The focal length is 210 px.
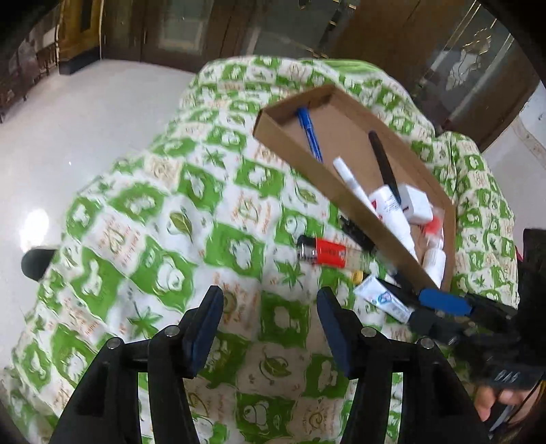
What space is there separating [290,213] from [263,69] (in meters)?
0.266

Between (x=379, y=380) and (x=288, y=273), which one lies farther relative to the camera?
(x=288, y=273)

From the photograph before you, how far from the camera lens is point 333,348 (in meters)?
0.081

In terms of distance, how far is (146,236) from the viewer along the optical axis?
0.130 meters

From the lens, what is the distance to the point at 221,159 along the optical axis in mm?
185

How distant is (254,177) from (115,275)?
0.142 metres

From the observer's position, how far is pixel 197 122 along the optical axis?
0.215 metres

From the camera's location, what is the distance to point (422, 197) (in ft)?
0.780

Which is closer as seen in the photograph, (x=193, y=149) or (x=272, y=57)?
(x=193, y=149)

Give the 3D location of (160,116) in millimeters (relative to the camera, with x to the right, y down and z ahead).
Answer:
(-548, -591, 820)

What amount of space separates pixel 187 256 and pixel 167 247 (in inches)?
0.62

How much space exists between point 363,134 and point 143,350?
1.235 feet

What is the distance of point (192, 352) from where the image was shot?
0.065 m

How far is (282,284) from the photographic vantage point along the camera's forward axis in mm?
156

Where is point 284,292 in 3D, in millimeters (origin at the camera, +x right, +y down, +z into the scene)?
(11, 44, 155)

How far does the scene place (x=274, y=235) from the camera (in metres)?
0.170

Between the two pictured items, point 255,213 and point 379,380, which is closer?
point 379,380

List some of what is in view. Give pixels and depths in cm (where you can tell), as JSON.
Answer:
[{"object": "glossy white floor", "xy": [68, 136]}, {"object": "blue marker", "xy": [309, 131], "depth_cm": 23.7}, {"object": "shallow cardboard box", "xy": [290, 146], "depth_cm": 19.0}, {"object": "red lighter", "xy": [322, 252], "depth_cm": 17.4}, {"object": "black marker", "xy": [383, 164], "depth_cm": 26.1}, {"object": "small tube", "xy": [382, 299], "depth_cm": 17.5}]
